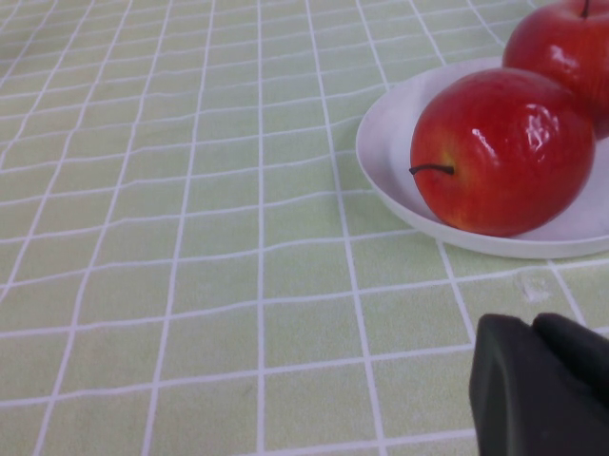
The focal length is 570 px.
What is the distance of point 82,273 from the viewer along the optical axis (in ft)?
1.077

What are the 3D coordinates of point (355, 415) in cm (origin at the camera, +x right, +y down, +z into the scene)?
(2.2, 7.4, 23.8)

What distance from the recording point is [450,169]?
0.876ft

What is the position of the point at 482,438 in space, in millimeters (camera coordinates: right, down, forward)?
(33, 37, 106)

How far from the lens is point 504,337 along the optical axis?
0.324 ft

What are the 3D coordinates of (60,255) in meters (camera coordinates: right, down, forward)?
(-0.143, 0.012, 0.344)

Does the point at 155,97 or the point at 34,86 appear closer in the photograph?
the point at 155,97

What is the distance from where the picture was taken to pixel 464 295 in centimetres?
27.6

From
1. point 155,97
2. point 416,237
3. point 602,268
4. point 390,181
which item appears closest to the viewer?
point 602,268

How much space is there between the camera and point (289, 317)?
0.282 meters

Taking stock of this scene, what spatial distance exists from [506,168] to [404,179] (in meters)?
0.100

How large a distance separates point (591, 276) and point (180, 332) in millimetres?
199

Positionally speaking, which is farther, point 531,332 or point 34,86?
point 34,86

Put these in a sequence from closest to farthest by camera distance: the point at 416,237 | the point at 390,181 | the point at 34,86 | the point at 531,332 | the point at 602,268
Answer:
the point at 531,332 < the point at 602,268 < the point at 416,237 < the point at 390,181 < the point at 34,86

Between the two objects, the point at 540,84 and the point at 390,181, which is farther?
the point at 390,181

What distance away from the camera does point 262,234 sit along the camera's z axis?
1.088ft

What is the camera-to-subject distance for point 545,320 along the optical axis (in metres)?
0.108

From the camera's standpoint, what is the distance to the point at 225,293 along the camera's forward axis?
0.987 ft

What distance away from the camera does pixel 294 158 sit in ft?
1.263

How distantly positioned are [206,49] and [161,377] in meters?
0.367

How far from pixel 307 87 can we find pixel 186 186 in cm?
14.2

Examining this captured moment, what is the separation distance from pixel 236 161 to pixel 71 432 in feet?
0.669

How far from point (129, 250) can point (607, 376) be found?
0.291m
